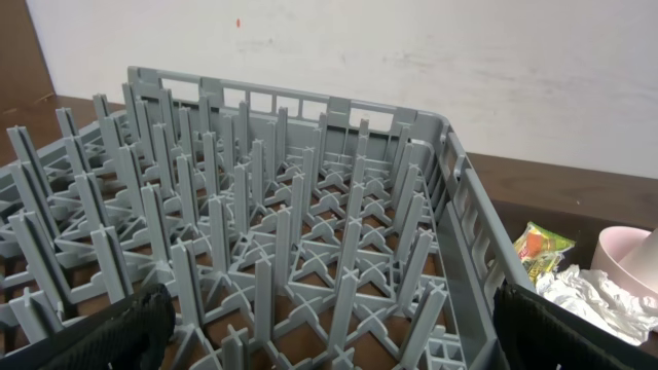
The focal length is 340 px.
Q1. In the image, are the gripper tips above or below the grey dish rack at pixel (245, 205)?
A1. below

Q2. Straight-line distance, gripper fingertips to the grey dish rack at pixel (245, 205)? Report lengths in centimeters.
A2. 23.2 centimeters

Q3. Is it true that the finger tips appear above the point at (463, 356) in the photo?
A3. yes

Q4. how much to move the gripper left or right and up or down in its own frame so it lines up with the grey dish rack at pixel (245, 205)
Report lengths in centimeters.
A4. left 8.1 centimeters, then down 8.1 centimeters

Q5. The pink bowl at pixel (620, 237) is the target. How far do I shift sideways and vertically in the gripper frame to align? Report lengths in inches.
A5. right 12.7 inches, then down 5.6 inches

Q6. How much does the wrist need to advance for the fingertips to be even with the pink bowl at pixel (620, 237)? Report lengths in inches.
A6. 9.3 inches

